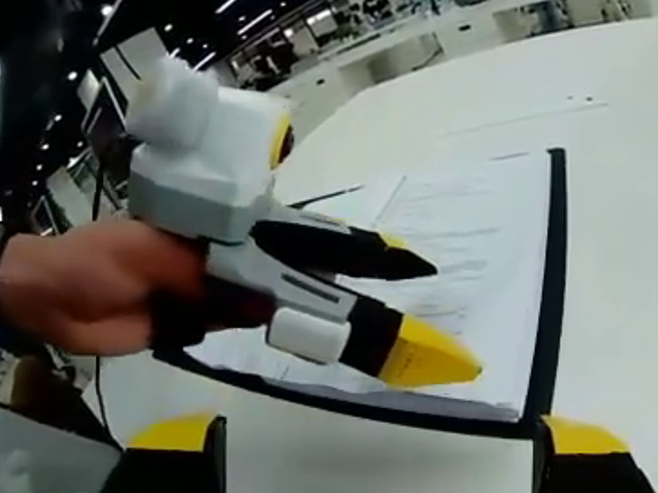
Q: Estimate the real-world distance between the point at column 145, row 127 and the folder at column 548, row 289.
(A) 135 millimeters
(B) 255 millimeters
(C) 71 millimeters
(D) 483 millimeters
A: B
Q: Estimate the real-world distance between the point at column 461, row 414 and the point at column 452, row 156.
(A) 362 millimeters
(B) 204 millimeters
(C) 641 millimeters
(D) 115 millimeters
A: A
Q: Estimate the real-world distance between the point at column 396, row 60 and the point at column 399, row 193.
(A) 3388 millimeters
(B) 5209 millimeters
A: A
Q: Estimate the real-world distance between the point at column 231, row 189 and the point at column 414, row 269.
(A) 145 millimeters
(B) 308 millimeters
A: A
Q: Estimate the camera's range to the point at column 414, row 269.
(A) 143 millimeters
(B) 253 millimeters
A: B
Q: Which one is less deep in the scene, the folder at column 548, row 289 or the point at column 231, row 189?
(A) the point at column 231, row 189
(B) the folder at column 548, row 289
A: A
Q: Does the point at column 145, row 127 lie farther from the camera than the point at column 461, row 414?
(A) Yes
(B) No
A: B
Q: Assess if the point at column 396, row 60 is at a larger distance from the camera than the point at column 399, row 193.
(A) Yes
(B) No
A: A
